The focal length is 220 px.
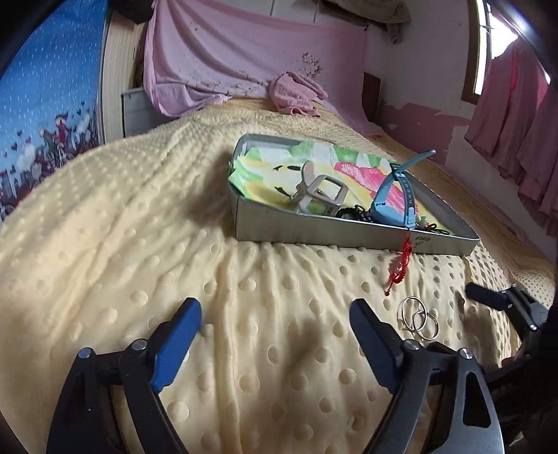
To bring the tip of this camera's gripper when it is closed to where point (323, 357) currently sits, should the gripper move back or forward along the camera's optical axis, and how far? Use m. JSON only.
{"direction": "back", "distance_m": 0.020}

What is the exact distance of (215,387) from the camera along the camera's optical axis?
0.083m

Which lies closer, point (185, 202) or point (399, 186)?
point (185, 202)

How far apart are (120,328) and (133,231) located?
0.084 m

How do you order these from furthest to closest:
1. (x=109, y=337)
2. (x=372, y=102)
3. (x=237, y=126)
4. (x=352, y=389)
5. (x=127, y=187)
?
(x=372, y=102) > (x=237, y=126) > (x=127, y=187) > (x=352, y=389) > (x=109, y=337)

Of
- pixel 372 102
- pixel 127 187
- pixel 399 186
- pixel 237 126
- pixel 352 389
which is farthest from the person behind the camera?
pixel 372 102

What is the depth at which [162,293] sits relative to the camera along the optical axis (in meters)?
0.112

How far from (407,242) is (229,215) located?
16.4 cm

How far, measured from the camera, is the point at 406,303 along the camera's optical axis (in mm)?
148

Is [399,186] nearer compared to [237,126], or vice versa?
[399,186]

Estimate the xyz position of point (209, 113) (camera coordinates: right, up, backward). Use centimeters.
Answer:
(-25.2, 49.5, -68.5)

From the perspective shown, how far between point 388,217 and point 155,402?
0.245 m

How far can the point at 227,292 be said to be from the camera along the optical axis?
127mm

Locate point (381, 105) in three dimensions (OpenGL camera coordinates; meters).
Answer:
(0.925, 1.209, -1.434)

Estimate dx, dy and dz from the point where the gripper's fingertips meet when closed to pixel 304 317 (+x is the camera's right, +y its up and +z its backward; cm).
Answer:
(1.8, -1.1, 0.5)

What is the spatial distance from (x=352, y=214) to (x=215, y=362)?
0.195 m

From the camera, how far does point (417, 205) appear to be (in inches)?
12.87

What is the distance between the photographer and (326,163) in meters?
0.355

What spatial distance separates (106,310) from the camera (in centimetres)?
8.8

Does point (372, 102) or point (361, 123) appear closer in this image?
point (361, 123)

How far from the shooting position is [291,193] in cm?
24.6

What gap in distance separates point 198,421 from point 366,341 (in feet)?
0.287

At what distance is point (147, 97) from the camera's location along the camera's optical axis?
34.69 inches

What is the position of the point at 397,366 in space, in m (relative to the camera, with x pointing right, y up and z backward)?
(0.045, -0.046, -0.061)

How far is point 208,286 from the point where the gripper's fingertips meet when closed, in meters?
0.042

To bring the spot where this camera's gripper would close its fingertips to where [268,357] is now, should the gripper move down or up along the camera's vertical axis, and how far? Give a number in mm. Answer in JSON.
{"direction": "down", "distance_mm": 26}

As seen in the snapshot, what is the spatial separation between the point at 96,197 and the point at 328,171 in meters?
0.324
